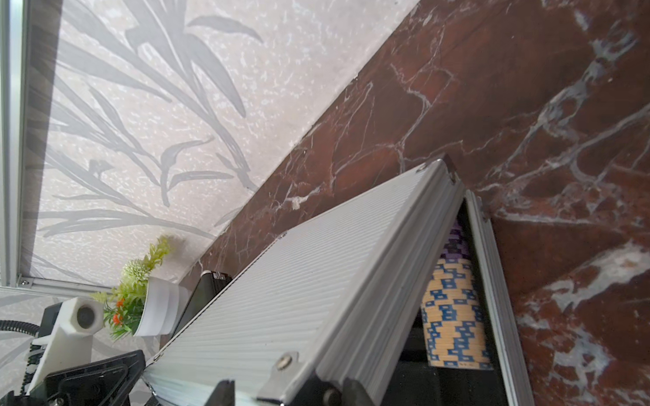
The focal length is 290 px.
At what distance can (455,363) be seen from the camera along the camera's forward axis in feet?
0.59

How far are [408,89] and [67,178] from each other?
597 mm

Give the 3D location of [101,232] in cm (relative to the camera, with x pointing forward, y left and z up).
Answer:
(62.2, 52.6, -6.5)

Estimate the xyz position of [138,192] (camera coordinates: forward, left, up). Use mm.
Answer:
(559, 385, 20)

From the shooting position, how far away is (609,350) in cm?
18.9

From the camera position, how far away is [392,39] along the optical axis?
40.4 centimetres

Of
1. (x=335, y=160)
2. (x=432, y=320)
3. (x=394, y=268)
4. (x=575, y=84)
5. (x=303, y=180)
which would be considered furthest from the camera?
(x=303, y=180)

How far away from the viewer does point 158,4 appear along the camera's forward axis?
1.147 feet

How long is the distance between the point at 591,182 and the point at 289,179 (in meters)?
0.36

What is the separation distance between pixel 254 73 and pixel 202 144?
0.523 ft

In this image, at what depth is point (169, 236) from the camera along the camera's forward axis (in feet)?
2.24

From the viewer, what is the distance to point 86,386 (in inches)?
7.57

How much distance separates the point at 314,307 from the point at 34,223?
75.3cm

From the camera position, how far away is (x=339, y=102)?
45.0 centimetres

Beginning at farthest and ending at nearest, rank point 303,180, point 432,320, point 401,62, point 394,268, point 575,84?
point 303,180
point 401,62
point 575,84
point 432,320
point 394,268

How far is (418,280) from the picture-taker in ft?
0.47

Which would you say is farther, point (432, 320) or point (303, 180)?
point (303, 180)

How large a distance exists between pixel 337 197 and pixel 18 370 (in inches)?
34.80

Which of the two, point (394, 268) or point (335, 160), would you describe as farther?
point (335, 160)

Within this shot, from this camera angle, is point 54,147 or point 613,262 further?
point 54,147

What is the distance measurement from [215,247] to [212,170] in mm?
186

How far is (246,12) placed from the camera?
0.38 m

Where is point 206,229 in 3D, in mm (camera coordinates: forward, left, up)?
(693, 296, -62)
